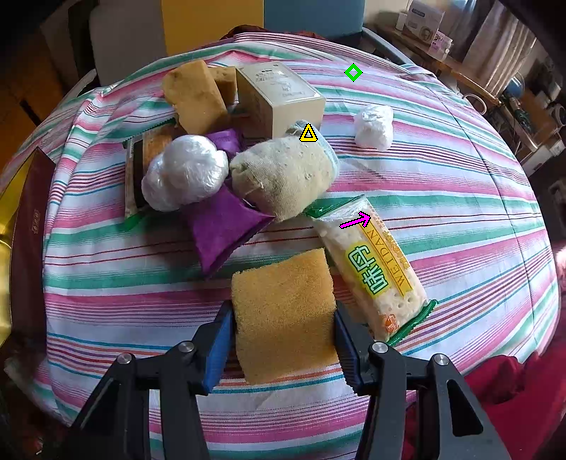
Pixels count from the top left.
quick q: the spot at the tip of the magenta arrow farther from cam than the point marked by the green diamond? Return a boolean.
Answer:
false
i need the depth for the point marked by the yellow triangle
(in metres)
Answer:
0.138 metres
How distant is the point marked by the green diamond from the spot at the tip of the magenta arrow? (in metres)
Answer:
0.301 metres
